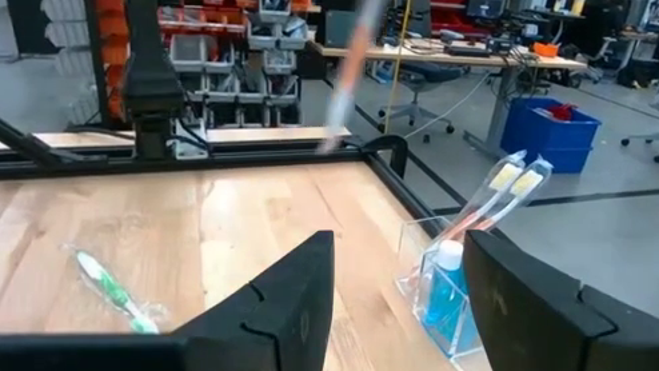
1. How far off are the gripper fingertips from the toothbrush at <112, 290>?
437 millimeters.
2. How far does the TCP still need to travel forward to reach the level of the white cap at <448, 258>?
264 millimeters.
3. Please tell me if, in the camera image, the end effector must shift up or down to be aimed at the white cap at <448, 258>.
Down.
4. In this wrist-cam shot, is the white cap at <448, 258> right of the fingers?
Yes.
5. lateral offset of the holder at <432, 288> from the gripper fingers?
Right by 64 millimeters.
6. how far ahead of the gripper tips is the holder at <432, 288> along its axis
264 millimeters.
